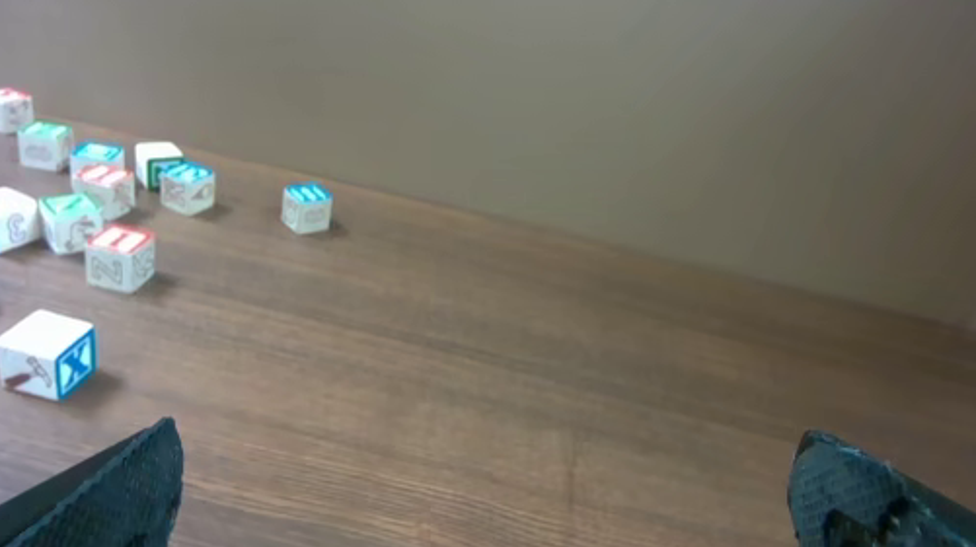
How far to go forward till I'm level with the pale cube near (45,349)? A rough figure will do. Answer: 178 millimetres
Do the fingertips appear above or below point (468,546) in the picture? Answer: above
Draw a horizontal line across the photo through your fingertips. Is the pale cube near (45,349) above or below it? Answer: above
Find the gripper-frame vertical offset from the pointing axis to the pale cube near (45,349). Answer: down: 108 millimetres
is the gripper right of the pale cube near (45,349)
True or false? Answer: true
